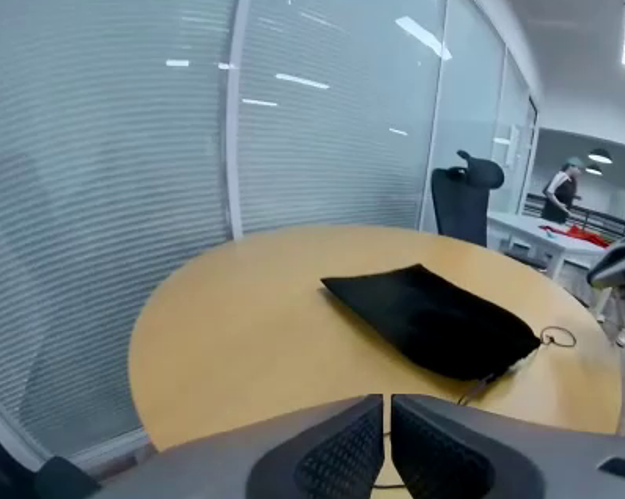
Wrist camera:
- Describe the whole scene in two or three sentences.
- A black cloth bag lies on a rounded wooden-topped table, with the dark gripper showing at the bottom of the view. Behind the table are glass partitions and a dark office chair. Farther back, a person stands near a white table with something red on it.
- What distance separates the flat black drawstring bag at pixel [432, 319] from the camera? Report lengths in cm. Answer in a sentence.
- In camera coordinates, the flat black drawstring bag at pixel [432, 319] has a depth of 30.4cm.
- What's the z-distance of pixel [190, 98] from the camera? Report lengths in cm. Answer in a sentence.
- The distance between the lens and pixel [190, 98] is 63.8cm.
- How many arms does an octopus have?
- An octopus has eight arms.
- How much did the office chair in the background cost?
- The photo can't show what the chair cost.
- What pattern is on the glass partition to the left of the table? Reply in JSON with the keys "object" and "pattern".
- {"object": "glass partition", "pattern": "thin horizontal stripes"}
